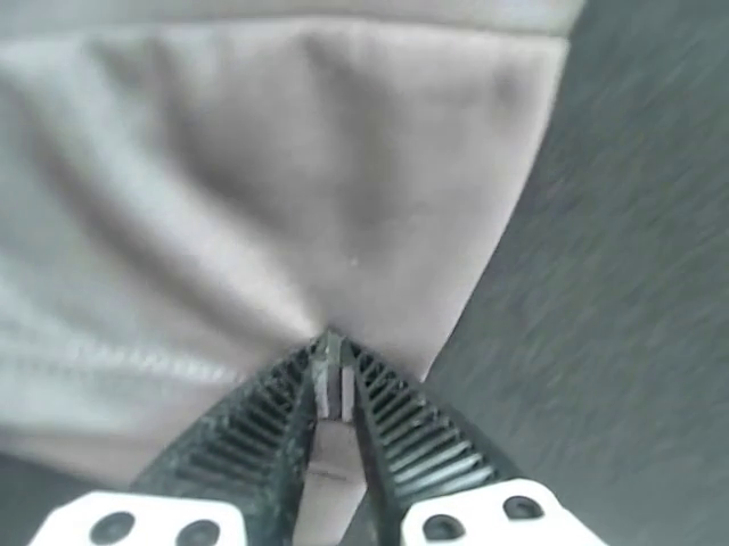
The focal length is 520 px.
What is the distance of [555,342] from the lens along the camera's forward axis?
12.3 centimetres

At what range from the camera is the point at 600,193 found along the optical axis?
112 millimetres

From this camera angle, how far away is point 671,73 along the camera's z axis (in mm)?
104

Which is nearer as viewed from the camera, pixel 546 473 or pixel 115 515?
pixel 115 515

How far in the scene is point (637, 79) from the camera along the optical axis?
0.340ft

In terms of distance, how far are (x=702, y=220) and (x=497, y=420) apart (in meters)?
0.07

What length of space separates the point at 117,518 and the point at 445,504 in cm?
4.7

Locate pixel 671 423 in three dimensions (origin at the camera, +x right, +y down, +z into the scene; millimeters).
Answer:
(81, 41, 135)

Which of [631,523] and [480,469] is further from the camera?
[631,523]

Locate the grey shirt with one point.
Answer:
[275, 159]

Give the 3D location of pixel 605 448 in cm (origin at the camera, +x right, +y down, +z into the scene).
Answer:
(6.5, 4.8, 13.6)

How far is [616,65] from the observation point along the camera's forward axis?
0.336 feet

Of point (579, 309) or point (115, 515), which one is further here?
point (579, 309)

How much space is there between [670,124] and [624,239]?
25mm

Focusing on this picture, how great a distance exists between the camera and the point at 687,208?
0.375 feet

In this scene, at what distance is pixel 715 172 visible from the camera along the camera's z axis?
0.11 m

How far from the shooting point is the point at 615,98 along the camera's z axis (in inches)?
4.12
